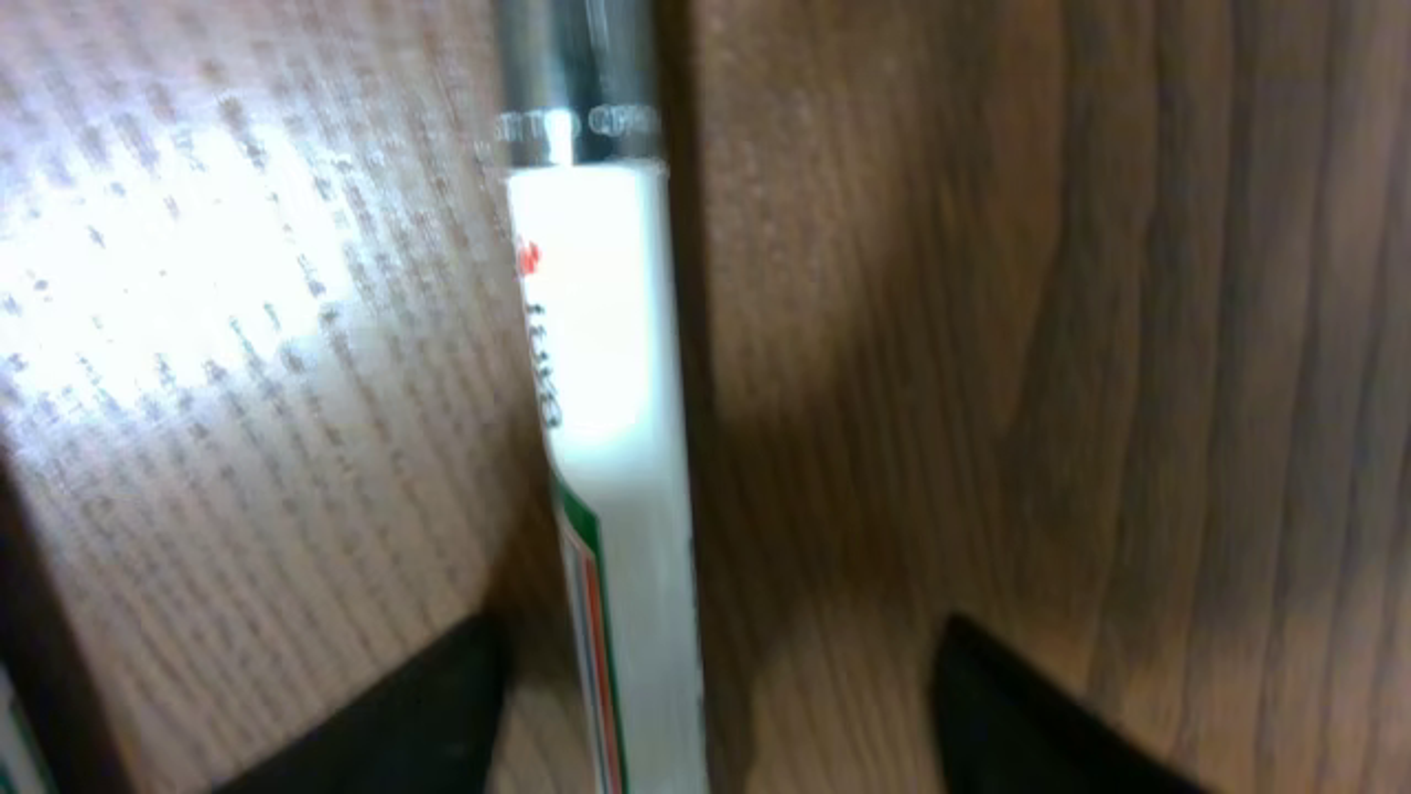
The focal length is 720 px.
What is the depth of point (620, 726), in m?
0.085
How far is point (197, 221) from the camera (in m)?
0.074
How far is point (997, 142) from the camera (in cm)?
8.3
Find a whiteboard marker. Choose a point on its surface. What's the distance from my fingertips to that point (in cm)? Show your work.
Where the fingertips would meet: at (704, 651), depth ~ 9.5 cm
Whiteboard marker: at (580, 122), depth ~ 6.4 cm
Forward = object depth - fingertip depth = 6.4 - 9.5 = -3.1 cm
Right of the fingertips ~ -1.1 cm
Down from the fingertips ~ -5.8 cm
Straight-line distance = sqrt(forward**2 + right**2 + down**2) = sqrt((-3.1)**2 + (-1.1)**2 + (-5.8)**2) = 6.7 cm
